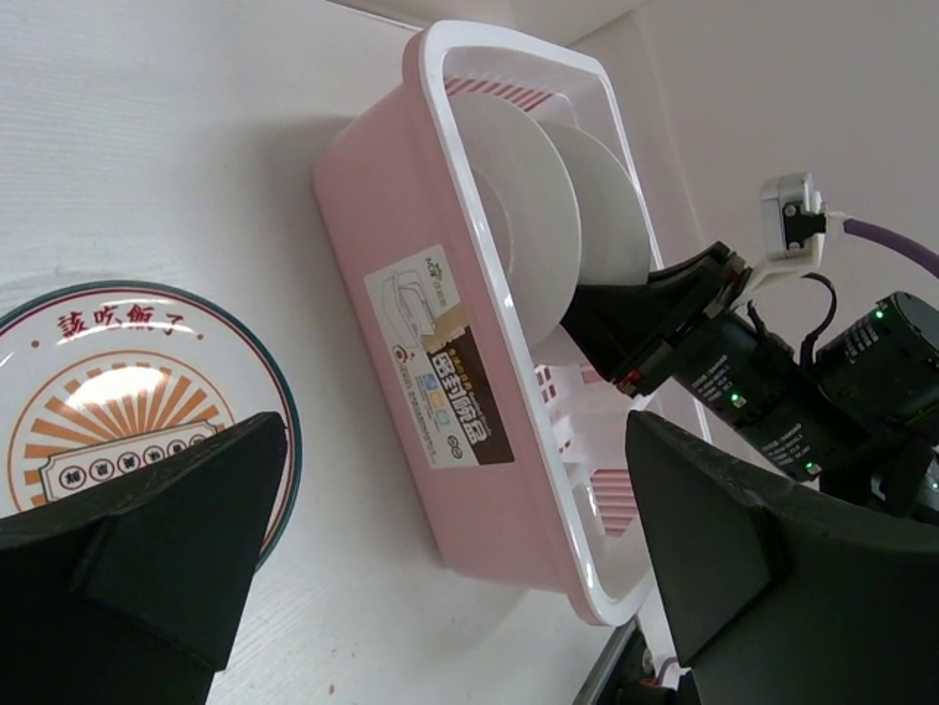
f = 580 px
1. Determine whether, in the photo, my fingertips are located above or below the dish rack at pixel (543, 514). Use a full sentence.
In the photo, the fingertips are above the dish rack at pixel (543, 514).
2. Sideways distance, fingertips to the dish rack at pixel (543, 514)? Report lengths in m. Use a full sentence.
Lining my fingers up with the dish rack takes a sideways move of 0.051m right.
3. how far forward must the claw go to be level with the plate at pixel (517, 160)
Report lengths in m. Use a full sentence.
Moving straight along its axis, the tool tip reaches the level of the plate at pixel (517, 160) after 0.235m.
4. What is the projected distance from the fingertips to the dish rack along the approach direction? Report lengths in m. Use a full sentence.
To be level with the dish rack, the gripper must still advance 0.074m.
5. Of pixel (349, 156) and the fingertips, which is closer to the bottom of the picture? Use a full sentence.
The fingertips are nearer the bottom of the picture than pixel (349, 156).
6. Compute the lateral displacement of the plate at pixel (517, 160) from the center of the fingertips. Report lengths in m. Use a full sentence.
The left/right displacement of the plate at pixel (517, 160) relative to the tool tip is 0.034m right.
